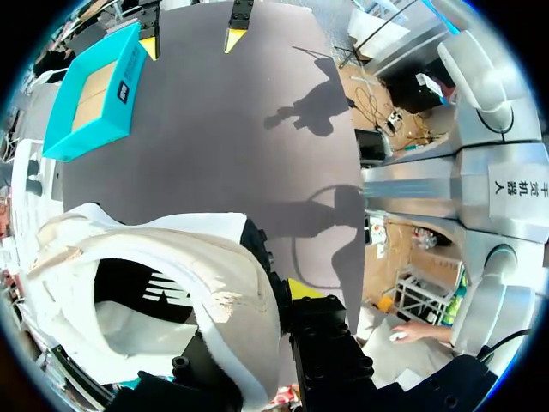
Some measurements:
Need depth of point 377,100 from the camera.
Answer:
1.4 meters.
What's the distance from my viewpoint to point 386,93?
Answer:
1.4 meters.
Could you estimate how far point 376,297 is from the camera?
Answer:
1.5 meters.
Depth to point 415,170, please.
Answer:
0.5 meters.
